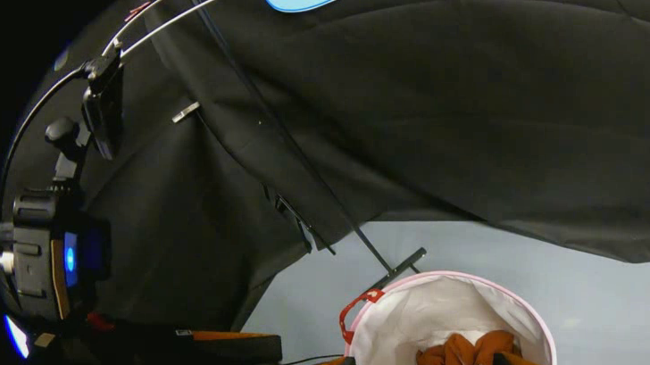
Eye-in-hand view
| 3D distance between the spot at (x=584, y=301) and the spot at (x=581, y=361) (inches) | 9.8 |
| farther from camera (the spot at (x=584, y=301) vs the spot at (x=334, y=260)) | spot at (x=334, y=260) |
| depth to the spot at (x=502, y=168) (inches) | 25.2 |
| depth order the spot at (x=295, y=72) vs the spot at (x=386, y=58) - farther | spot at (x=295, y=72) |
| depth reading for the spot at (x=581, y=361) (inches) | 17.0 |
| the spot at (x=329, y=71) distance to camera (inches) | 26.5 |
